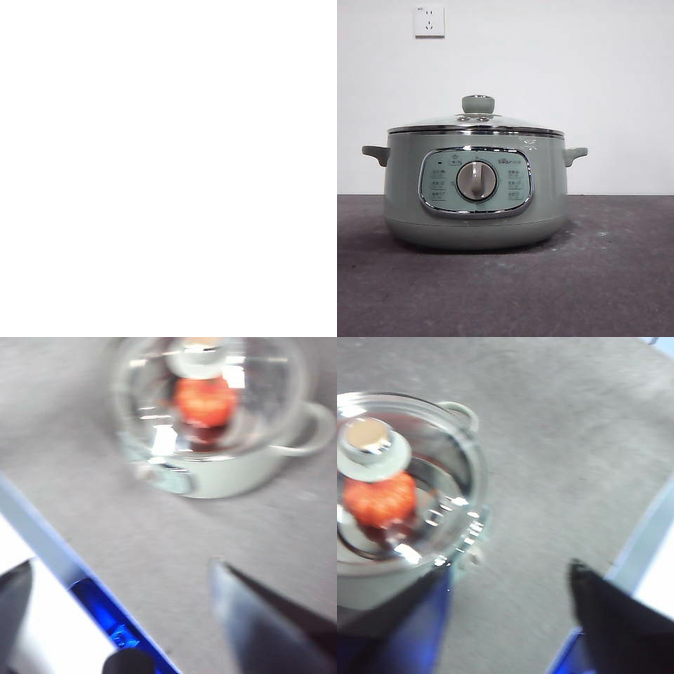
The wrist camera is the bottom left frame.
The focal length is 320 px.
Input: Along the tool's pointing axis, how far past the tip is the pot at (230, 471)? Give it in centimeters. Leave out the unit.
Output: 24.7
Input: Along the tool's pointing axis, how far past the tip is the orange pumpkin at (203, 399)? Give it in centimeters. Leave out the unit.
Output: 31.8
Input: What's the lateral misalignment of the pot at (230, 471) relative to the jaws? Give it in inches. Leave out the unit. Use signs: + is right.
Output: 5.0
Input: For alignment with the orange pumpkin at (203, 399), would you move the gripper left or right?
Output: right
